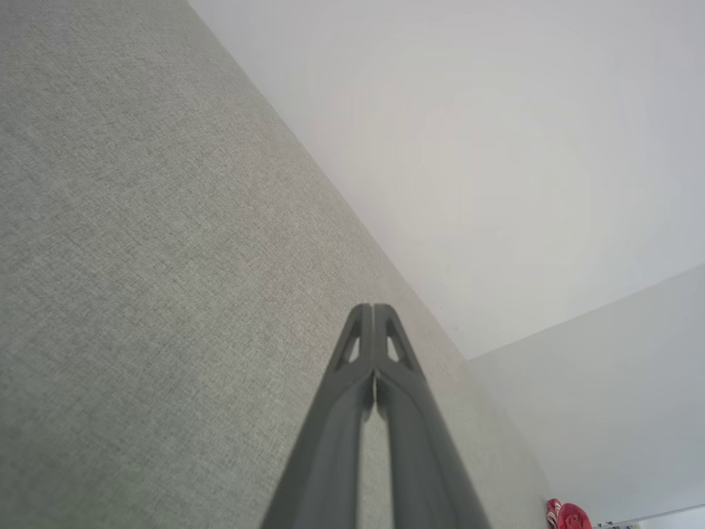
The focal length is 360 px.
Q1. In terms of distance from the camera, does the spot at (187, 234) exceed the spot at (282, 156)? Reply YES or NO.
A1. NO

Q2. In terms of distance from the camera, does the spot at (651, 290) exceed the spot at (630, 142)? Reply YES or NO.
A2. YES

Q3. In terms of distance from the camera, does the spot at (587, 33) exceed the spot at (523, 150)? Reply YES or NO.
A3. NO

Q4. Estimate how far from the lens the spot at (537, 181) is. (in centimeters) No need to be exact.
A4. 60 cm

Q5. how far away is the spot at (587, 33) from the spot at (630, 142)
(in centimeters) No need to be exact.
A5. 18 cm

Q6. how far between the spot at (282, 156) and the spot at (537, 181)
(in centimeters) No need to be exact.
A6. 45 cm

